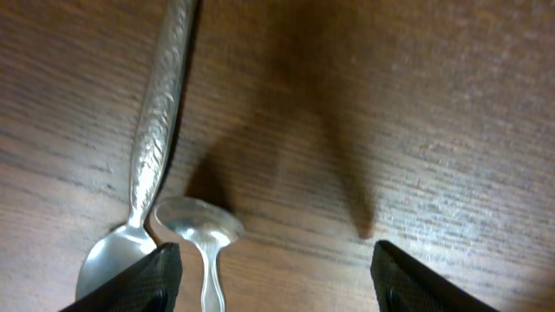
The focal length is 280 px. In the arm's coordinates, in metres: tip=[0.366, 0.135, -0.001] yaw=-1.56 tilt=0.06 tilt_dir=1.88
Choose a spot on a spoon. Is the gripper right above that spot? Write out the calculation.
Spoon: at (199, 221)
Going straight down, the gripper lands at: (277, 238)
Error right in the image ~ -0.027 m
Error up in the image ~ 0.009 m
Image right, in the arm's axes = (cos(yaw), sin(yaw)) = (cos(-1.56), sin(-1.56)) = (0.011, -1.000)
Image up, in the arm's axes = (-sin(yaw), cos(yaw)) = (1.000, 0.011)
Move = error right * image right + error up * image up = -0.027 * (0.011, -1.000) + 0.009 * (1.000, 0.011) = (0.009, 0.027) m
Goal = tip + move = (0.366, 0.135) + (0.009, 0.027) = (0.375, 0.162) m
Distance to move = sqrt(0.009**2 + 0.027**2) = 0.028 m
Lined up (within 0.02 m)? 0.028 >= 0.02, so no
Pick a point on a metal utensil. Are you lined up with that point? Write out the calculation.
Metal utensil: at (127, 243)
Going straight down, the gripper lands at: (277, 238)
Error right in the image ~ -0.055 m
Error up in the image ~ -0.002 m
Image right, in the arm's axes = (cos(yaw), sin(yaw)) = (cos(-1.56), sin(-1.56)) = (0.011, -1.000)
Image up, in the arm's axes = (-sin(yaw), cos(yaw)) = (1.000, 0.011)
Move = error right * image right + error up * image up = -0.055 * (0.011, -1.000) + (-0.002) * (1.000, 0.011) = (-0.003, 0.055) m
Goal = tip + move = (0.366, 0.135) + (-0.003, 0.055) = (0.363, 0.190) m
Distance to move = sqrt((-0.003)**2 + 0.055**2) = 0.055 m
Lined up (within 0.02 m)? 0.055 >= 0.02, so no
